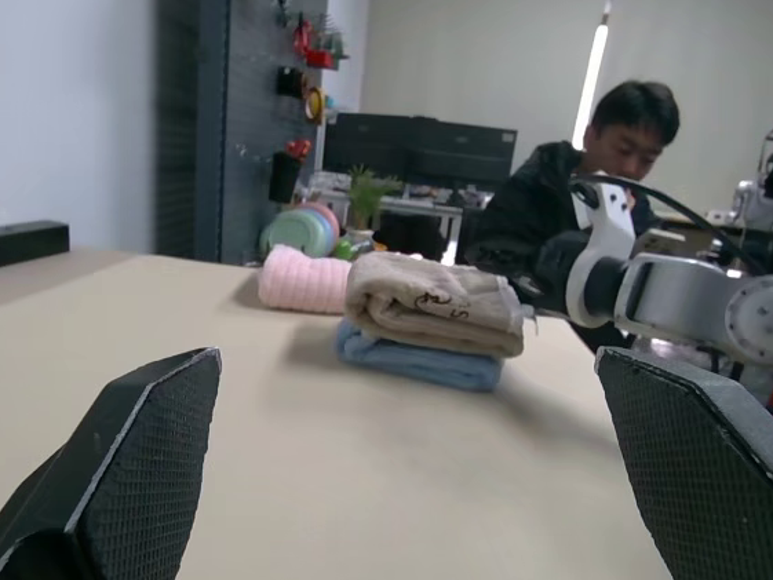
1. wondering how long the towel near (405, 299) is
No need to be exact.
Around 144 mm.
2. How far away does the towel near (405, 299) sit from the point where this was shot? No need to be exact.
Around 444 mm.
